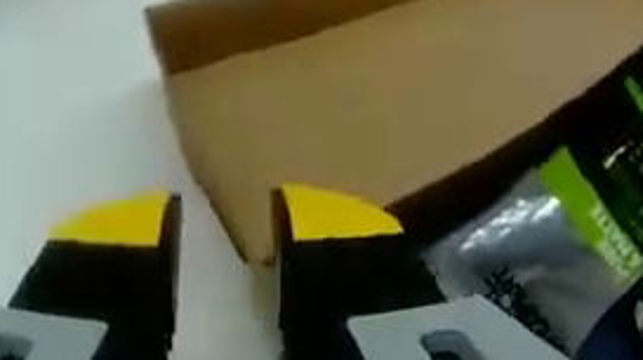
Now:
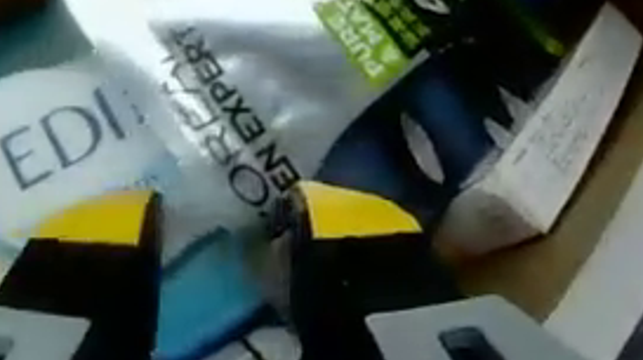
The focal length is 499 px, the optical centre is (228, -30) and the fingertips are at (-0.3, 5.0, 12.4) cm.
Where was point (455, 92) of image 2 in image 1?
out of view
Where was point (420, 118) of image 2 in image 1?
out of view
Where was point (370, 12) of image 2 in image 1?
[624, 230]
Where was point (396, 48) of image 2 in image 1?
[640, 254]
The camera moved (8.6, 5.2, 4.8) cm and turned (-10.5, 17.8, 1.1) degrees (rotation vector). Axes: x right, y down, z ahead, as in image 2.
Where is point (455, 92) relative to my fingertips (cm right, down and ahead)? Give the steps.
Same point in image 1: out of view, so can't triangulate
Depth by eye ≈ 14.8 cm
Right of the camera ≈ 7.5 cm
Down from the camera ≈ 4.0 cm
Offset = (right, down, depth) − fingertips = (7.5, 4.0, 14.8) − (-0.3, 5.0, 12.4) = (7.8, -1.0, 2.4) cm
If I closed now, would that point be between the fingertips? no
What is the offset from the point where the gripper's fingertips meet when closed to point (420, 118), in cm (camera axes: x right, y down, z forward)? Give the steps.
Same point in image 1: out of view, so can't triangulate
Depth by eye ≈ 14.1 cm
Right of the camera ≈ 5.9 cm
Down from the camera ≈ 4.6 cm
Offset = (right, down, depth) − fingertips = (5.9, 4.6, 14.1) − (-0.3, 5.0, 12.4) = (6.2, -0.4, 1.7) cm
If I closed now, would that point be between the fingertips? no
